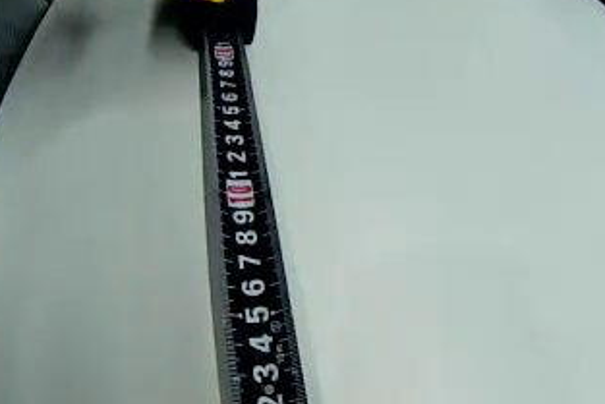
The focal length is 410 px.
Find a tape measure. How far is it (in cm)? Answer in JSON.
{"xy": [258, 345], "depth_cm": 12.6}
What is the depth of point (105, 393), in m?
0.134
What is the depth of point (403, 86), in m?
0.204
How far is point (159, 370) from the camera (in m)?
0.138
